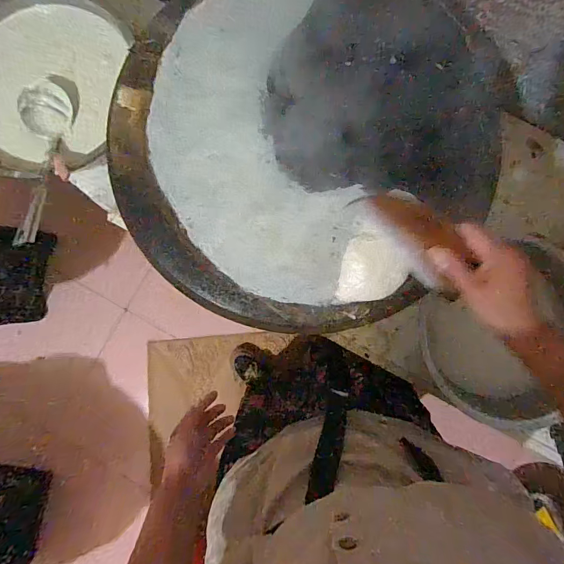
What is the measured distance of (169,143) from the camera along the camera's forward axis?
0.483 metres

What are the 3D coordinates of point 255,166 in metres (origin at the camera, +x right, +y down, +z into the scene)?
(-0.036, -0.158, 0.476)

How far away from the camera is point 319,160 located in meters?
0.470

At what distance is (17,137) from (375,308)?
31.17 inches

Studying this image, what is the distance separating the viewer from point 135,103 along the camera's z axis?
0.491 meters

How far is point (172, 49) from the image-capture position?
1.590ft

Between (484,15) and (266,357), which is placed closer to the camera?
(484,15)

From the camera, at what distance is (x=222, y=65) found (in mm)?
480

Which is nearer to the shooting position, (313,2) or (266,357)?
(313,2)

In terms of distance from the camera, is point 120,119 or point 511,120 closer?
point 120,119

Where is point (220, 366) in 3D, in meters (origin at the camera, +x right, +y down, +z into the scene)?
(-0.220, 0.303, 1.380)

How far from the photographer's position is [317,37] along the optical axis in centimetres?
46.4

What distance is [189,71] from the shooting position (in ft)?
1.587

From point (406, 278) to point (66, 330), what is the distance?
1.327 metres

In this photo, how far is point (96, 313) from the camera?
1.372 meters

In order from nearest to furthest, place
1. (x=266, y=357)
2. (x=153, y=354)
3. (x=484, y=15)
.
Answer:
1. (x=484, y=15)
2. (x=266, y=357)
3. (x=153, y=354)

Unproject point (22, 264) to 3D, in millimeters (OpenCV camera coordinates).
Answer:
(-846, -65, 1259)

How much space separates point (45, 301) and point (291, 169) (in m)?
1.262

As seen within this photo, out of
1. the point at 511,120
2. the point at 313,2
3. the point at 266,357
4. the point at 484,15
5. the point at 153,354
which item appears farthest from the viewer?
the point at 153,354

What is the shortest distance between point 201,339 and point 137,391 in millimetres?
304

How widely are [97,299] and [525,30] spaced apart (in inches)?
56.68

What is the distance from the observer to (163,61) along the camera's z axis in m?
0.486

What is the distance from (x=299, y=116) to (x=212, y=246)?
21.3cm
